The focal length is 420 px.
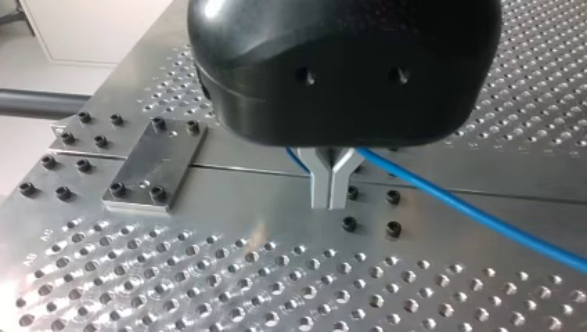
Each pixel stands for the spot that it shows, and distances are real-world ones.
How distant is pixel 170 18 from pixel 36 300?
0.385m

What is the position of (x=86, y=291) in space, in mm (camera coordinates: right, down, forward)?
(-129, 69, 258)

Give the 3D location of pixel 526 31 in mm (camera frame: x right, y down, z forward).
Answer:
(269, -174, 496)

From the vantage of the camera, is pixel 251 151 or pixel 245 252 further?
pixel 251 151

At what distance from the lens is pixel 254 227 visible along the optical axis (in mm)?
292

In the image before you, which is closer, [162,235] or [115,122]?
[162,235]

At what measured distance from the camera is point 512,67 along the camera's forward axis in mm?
439

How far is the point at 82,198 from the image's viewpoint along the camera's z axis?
0.312 meters

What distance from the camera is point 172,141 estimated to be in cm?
35.2

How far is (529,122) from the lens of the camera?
1.227ft

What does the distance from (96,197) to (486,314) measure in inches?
10.88

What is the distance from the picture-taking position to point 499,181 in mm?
322

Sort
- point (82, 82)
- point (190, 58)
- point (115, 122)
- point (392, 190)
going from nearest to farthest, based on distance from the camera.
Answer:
1. point (392, 190)
2. point (115, 122)
3. point (190, 58)
4. point (82, 82)

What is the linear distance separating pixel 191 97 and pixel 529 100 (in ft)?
1.050

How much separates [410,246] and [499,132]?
0.156 meters

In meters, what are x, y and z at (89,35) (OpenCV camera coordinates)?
(-0.811, -0.559, 1.638)

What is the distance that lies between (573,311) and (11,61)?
211.5cm

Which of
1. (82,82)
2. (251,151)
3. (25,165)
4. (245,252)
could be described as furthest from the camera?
(82,82)

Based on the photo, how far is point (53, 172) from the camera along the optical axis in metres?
0.333

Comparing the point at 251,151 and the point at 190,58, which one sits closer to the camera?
the point at 251,151

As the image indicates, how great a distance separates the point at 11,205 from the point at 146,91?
15.8 centimetres

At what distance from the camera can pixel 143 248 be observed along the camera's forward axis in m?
0.280

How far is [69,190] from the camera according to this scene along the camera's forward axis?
1.041 feet
